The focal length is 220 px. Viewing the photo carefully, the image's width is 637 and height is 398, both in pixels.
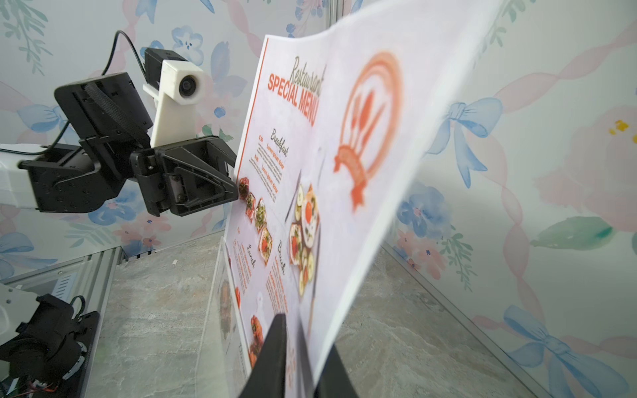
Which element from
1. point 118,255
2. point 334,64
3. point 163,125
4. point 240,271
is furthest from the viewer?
point 118,255

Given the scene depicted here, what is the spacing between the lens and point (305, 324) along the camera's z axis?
0.086 metres

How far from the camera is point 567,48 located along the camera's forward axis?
0.968 feet

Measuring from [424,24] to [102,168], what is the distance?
1.099 feet

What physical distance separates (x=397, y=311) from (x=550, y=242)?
295 mm

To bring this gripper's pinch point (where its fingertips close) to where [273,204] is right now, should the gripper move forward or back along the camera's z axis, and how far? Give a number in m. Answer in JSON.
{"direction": "forward", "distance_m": 0.060}

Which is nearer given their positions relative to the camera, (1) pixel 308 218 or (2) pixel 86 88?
(1) pixel 308 218

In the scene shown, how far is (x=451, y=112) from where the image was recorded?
1.447ft

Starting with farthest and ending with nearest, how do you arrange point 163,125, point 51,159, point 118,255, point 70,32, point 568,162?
point 118,255, point 70,32, point 568,162, point 51,159, point 163,125

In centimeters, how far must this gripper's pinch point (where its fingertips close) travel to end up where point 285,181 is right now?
7.6

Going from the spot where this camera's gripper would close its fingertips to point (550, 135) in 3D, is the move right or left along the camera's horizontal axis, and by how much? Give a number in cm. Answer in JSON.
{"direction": "right", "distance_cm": 36.3}

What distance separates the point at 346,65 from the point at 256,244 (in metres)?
0.134

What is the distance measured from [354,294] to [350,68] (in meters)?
0.067

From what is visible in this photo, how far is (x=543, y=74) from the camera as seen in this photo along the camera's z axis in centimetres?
31.9

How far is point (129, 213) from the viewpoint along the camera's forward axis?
0.645 m

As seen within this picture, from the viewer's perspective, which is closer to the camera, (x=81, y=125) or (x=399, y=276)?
(x=81, y=125)

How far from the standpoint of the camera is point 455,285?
1.715 feet

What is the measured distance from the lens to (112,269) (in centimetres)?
60.6

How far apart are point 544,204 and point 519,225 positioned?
0.161 ft

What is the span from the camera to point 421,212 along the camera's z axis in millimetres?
557

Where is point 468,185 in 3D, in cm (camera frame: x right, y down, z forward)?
(32.8, -2.5, 44.4)

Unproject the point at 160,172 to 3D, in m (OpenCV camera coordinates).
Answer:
(-0.147, -0.025, 0.227)

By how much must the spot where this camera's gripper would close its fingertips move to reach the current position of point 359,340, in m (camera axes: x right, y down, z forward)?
(0.113, 0.223, 0.366)

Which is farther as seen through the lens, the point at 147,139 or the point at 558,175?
the point at 558,175

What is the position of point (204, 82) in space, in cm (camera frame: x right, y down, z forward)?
(-10.1, -11.0, 22.5)

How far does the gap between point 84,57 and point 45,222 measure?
0.403 meters

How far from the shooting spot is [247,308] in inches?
6.79
